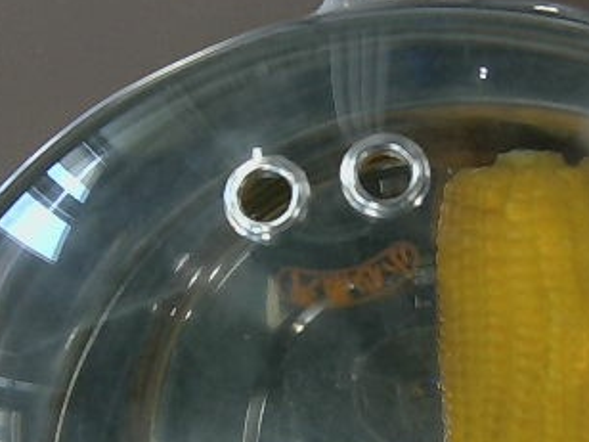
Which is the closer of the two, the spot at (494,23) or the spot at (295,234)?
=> spot at (494,23)
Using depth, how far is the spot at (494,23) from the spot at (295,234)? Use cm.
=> 8.3
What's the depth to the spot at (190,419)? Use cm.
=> 25.7
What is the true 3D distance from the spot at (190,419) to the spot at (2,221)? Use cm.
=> 9.1
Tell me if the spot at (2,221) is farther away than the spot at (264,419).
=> no
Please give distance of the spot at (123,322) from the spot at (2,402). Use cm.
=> 3.5
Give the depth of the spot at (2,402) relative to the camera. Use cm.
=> 20.6
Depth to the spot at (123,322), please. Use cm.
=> 22.7
